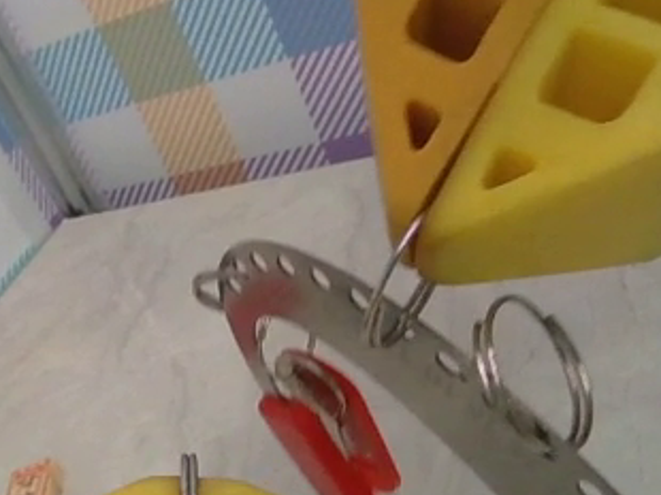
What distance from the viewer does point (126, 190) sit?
91.1cm

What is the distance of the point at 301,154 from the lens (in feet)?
2.733

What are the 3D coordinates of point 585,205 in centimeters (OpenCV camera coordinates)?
(3.0, -0.5, 10.8)

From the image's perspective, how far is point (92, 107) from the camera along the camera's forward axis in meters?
0.856

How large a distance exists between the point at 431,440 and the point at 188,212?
0.389m

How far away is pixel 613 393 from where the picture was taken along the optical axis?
1.377 feet

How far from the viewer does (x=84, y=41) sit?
0.811 metres

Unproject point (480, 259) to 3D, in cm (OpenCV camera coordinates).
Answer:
(1.9, 0.1, 11.4)

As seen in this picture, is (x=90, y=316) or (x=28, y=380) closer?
(x=28, y=380)

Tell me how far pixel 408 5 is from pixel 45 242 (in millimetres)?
819

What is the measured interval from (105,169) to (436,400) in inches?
32.24

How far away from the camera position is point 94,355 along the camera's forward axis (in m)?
0.603

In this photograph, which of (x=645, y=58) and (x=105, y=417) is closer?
(x=645, y=58)

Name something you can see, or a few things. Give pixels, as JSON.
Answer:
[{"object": "keyring", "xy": [585, 387]}]

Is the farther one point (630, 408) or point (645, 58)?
point (630, 408)

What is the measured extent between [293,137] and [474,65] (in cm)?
72.2

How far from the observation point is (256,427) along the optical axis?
47.9 cm

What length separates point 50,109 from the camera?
864 millimetres
